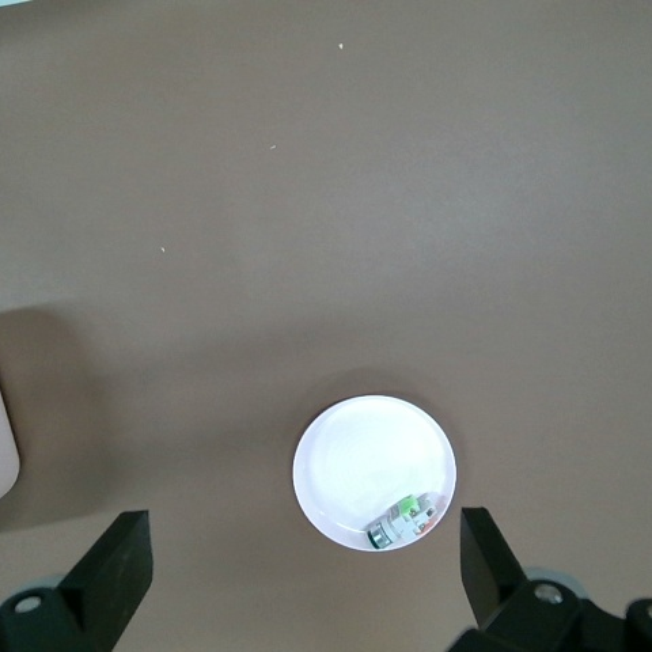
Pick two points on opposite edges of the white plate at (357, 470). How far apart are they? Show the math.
Real size ≈ 18.2 cm
Edge pixels: (301, 504), (443, 432)
Size in pixels = sqrt((443 - 301)^2 + (504 - 432)^2) = 159 px
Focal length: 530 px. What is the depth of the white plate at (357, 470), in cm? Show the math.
Distance = focal length * real size / size in pixels = 530 * 18.2 / 159 = 60.7 cm
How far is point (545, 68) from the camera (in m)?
0.56
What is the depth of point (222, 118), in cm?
57.3
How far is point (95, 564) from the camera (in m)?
0.12
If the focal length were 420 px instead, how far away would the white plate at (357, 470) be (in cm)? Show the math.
Distance = focal length * real size / size in pixels = 420 * 18.2 / 159 = 48.1 cm
